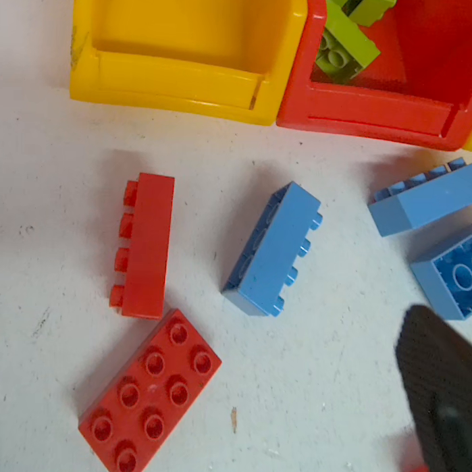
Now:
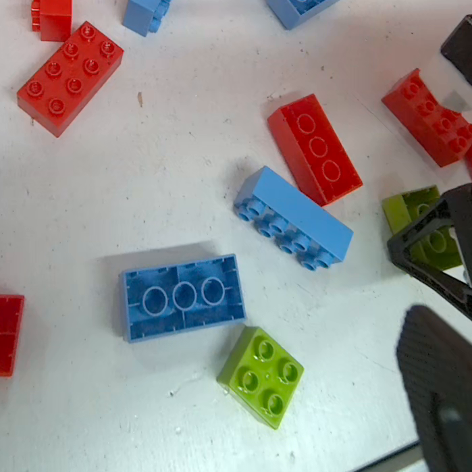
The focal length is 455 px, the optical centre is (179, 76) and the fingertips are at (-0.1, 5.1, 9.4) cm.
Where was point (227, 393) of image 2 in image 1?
out of view
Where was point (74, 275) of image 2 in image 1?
out of view
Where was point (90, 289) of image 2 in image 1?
out of view
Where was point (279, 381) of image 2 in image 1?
out of view
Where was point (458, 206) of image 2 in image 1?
out of view
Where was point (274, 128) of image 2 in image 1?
out of view
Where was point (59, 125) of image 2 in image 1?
out of view
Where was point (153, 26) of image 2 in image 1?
[264, 312]
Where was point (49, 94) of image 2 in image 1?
[120, 432]
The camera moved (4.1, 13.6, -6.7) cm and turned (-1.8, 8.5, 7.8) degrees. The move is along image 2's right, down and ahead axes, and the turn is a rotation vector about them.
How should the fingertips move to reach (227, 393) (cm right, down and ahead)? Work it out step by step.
Same point in image 1: out of view, so can't triangulate
Estimated depth ≈ 24.5 cm
Right of the camera ≈ 2.6 cm
Down from the camera ≈ 16.0 cm
Offset = (right, down, depth) − fingertips = (2.6, 16.0, 24.5) − (-0.1, 5.1, 9.4) = (2.7, 10.9, 15.1) cm
Would the fingertips close on that exact spot? no
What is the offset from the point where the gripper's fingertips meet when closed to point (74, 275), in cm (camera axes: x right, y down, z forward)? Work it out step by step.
Same point in image 1: out of view, so can't triangulate
Estimated depth ≈ 25.0 cm
Right of the camera ≈ -5.8 cm
Down from the camera ≈ 10.2 cm
Offset = (right, down, depth) − fingertips = (-5.8, 10.2, 25.0) − (-0.1, 5.1, 9.4) = (-5.7, 5.1, 15.6) cm
Would the fingertips close on that exact spot? no
